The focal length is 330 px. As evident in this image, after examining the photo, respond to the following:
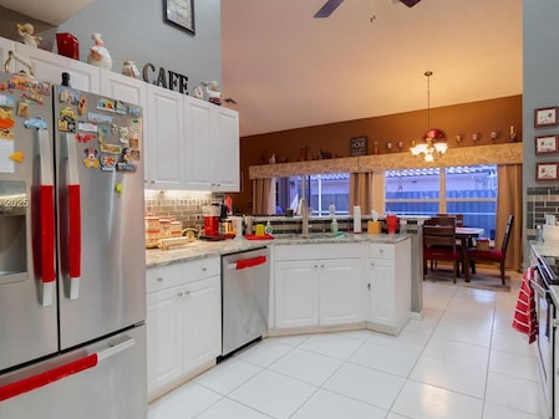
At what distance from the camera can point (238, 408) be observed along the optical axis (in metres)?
2.09

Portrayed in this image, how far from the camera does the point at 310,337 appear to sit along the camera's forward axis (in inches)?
124

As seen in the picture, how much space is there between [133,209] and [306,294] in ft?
6.35

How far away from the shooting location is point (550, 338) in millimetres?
1516

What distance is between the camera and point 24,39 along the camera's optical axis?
1.97 m

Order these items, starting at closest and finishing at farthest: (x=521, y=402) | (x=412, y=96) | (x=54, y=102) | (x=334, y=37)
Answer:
(x=54, y=102) < (x=521, y=402) < (x=334, y=37) < (x=412, y=96)

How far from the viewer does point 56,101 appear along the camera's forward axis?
1411 mm

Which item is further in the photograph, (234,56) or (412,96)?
(412,96)

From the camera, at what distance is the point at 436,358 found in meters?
2.77

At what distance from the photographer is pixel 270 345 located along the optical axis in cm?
300

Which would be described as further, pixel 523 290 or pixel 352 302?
pixel 352 302

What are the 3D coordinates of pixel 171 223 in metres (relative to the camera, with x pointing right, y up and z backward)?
(-0.95, -0.12, -2.88)

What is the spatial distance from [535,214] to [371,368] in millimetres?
2371

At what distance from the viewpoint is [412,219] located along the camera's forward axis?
369cm

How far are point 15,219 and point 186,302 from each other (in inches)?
48.6

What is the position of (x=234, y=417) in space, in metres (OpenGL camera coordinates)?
(-0.27, -1.24, -2.01)

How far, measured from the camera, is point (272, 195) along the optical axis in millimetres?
9001

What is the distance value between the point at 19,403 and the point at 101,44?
7.34 feet

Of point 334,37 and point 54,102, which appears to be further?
point 334,37

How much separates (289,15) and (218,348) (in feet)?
12.2

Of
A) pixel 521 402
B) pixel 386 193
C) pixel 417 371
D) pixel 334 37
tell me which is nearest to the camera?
pixel 521 402

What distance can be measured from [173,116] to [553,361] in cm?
287

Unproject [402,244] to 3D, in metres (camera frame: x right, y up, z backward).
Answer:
(1.21, -0.34, -3.36)
